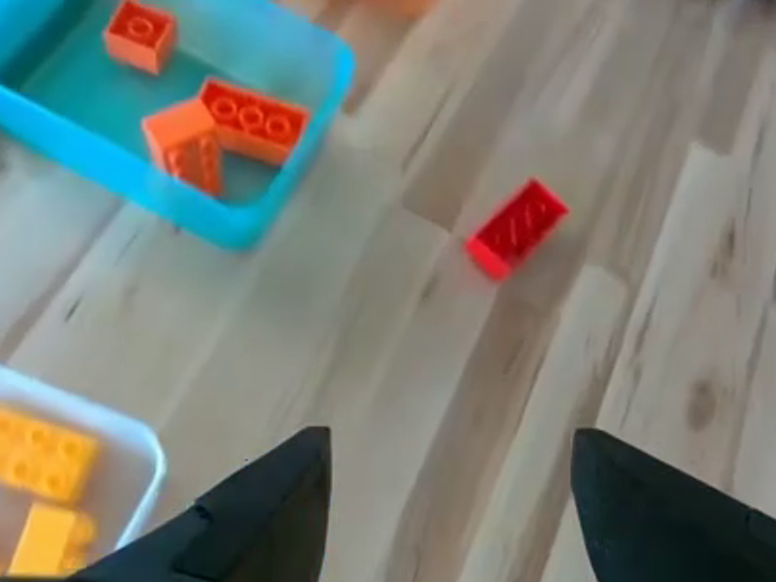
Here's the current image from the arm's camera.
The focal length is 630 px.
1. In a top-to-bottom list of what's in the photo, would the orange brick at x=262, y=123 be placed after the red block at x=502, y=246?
no
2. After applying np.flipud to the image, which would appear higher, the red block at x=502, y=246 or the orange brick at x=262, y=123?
the red block
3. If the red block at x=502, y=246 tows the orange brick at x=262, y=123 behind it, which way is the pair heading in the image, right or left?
right
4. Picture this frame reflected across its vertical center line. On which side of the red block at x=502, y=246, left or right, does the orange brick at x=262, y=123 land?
right
